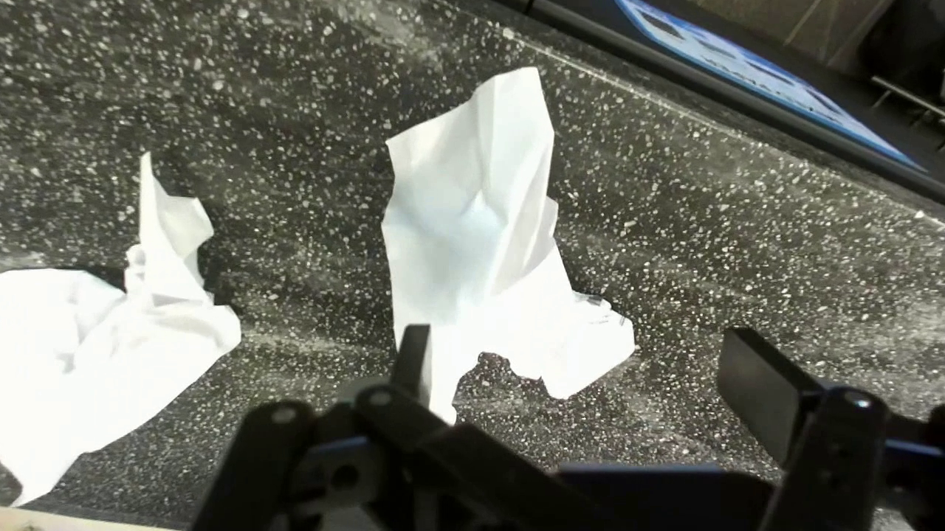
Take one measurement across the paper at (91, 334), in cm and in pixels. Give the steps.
Physical span ≈ 9.5 cm
Endpoints: (37, 269), (156, 413)
Apparent span = √((156 - 37)² + (413 - 269)²) = 187 px
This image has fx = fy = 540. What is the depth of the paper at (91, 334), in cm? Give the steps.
Depth = focal length · physical span / apparent span = 540 · 9.5 / 187 = 27.4 cm
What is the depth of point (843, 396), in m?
0.105
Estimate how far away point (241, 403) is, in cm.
34.9
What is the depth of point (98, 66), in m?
0.219
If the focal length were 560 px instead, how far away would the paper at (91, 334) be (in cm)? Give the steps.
Depth = focal length · physical span / apparent span = 560 · 9.5 / 187 = 28.4 cm
